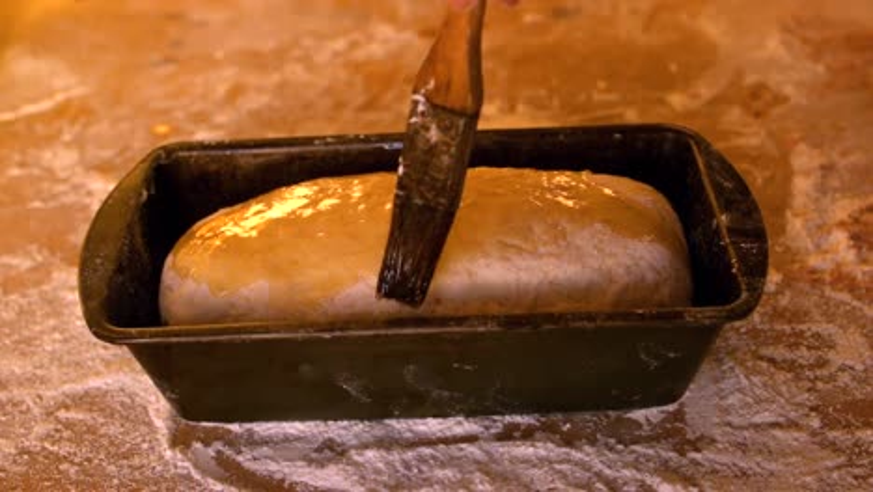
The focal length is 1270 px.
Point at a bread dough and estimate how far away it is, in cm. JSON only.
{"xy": [474, 261], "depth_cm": 51.0}
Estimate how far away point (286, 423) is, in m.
0.535
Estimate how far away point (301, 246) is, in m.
0.520
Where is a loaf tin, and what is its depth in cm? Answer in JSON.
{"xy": [420, 343], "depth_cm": 48.1}
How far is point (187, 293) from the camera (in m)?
0.519
